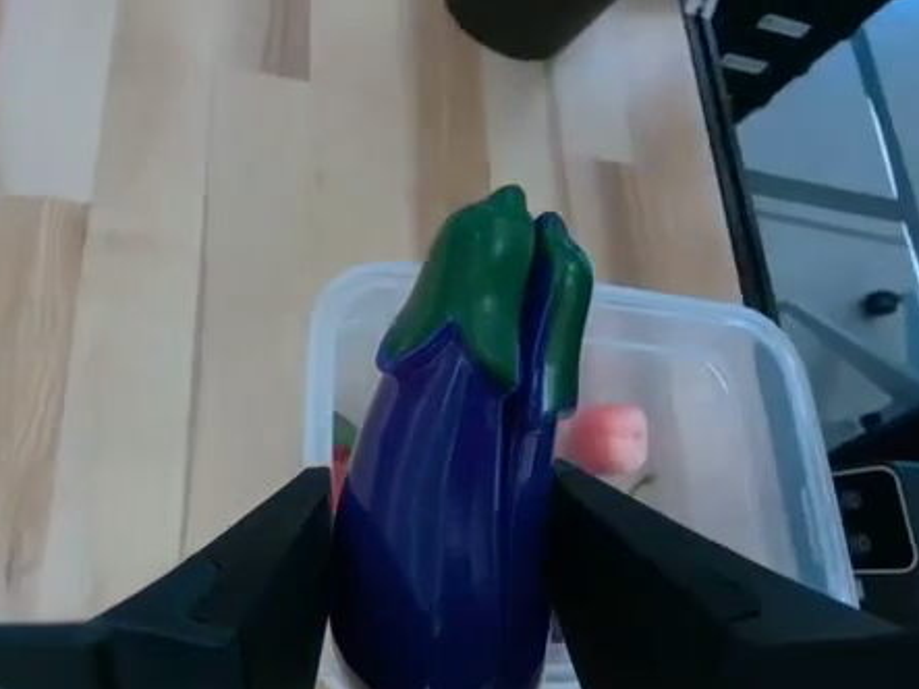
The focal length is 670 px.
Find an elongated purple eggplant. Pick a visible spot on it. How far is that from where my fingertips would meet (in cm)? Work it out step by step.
Where the fingertips would meet: pixel (432, 494), depth ≈ 11.0 cm
Elongated purple eggplant: pixel (438, 600), depth ≈ 8.4 cm
Forward = object depth − fingertip depth = 8.4 − 11.0 = -2.6 cm
Right of the fingertips ≈ -0.1 cm
Down from the fingertips ≈ 0.9 cm
Straight-line distance = √(forward² + right² + down²) = √((-2.6)² + (-0.1)² + 0.9²) = 2.8 cm
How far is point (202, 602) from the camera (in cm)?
6.3
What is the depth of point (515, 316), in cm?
9.1
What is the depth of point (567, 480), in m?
0.096
